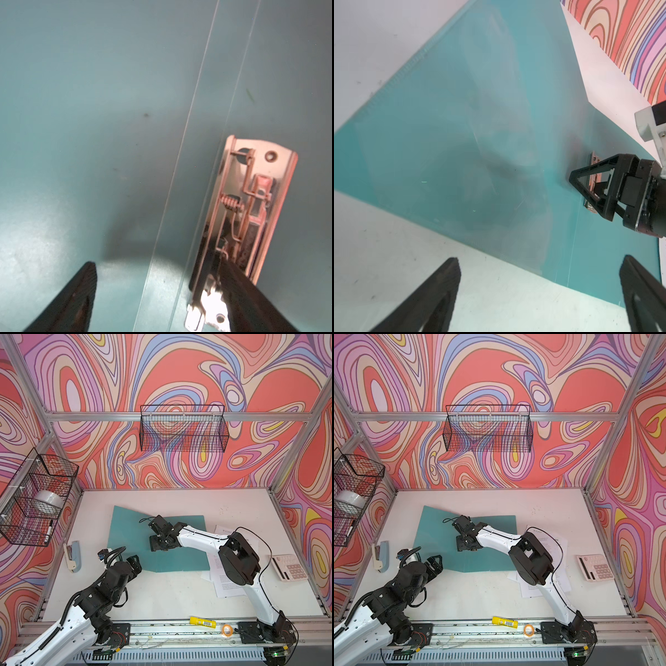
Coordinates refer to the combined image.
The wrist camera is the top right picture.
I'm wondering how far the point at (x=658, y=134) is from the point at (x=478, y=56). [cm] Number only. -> 25.2
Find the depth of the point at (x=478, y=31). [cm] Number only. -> 28.1
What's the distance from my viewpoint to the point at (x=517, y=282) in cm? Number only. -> 20.3
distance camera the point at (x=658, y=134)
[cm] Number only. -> 18.2
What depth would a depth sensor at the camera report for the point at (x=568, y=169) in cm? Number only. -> 27.6
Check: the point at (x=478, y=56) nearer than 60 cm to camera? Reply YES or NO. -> YES
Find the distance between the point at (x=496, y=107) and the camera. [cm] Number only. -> 25.6
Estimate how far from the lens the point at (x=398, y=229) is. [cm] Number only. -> 18.1
